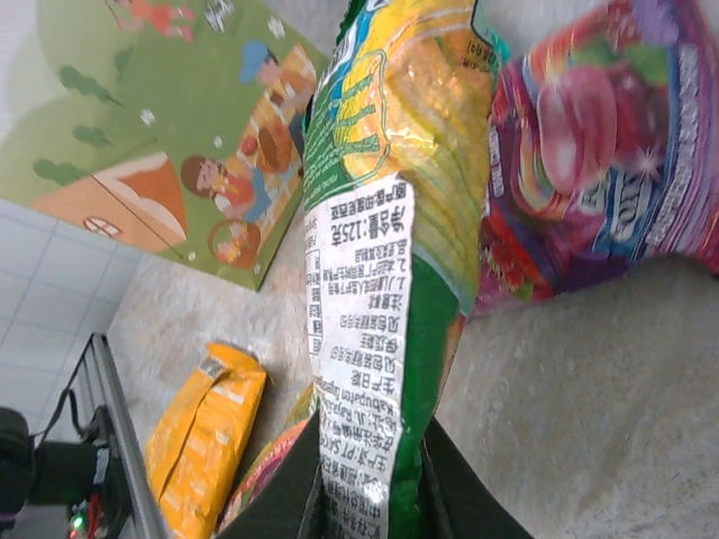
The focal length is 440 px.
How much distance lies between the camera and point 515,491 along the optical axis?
177 mm

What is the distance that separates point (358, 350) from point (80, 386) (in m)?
0.784

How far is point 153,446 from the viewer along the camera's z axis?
0.356 meters

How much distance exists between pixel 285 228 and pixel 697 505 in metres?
0.319

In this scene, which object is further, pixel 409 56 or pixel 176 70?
pixel 176 70

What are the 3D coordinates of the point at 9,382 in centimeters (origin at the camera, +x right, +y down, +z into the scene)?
(-55.7, 17.6, 68.3)

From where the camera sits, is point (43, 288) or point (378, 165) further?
point (43, 288)

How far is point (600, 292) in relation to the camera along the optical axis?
18.0cm

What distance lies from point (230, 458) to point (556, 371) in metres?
0.215

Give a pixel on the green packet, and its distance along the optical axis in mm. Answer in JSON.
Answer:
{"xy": [365, 281], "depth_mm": 63}

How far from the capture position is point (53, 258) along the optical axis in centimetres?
67.4

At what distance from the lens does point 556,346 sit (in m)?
0.185

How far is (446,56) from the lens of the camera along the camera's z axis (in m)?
0.062

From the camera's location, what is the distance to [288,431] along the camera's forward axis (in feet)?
0.839

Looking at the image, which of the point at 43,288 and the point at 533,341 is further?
the point at 43,288

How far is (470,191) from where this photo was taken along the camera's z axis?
6.2 centimetres

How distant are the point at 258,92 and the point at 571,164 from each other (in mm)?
246

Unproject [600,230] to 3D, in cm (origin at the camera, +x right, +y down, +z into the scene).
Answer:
(8.7, -1.4, 16.0)
